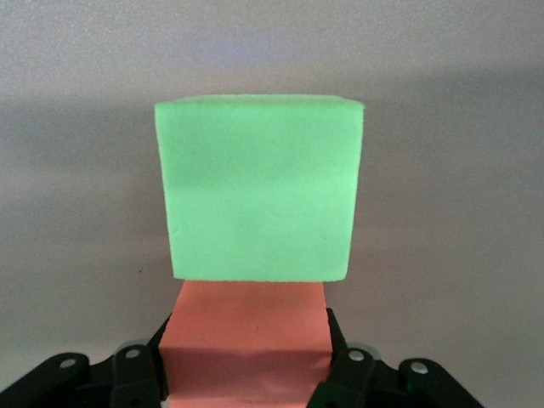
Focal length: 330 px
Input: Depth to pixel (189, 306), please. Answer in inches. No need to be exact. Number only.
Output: 5
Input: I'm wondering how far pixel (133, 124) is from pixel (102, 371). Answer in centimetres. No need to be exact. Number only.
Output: 10
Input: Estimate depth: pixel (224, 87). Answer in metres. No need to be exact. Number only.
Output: 0.14
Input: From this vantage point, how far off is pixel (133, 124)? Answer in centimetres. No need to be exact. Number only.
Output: 15
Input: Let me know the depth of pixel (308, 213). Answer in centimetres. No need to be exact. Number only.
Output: 10
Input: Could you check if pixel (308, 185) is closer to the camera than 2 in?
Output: no
